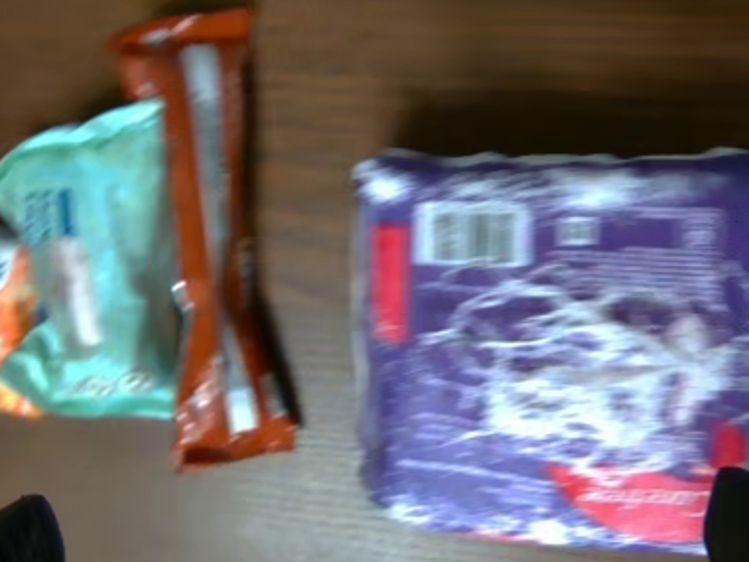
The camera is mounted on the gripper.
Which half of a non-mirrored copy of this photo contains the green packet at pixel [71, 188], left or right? left
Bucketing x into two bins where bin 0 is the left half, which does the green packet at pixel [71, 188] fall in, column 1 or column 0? column 0
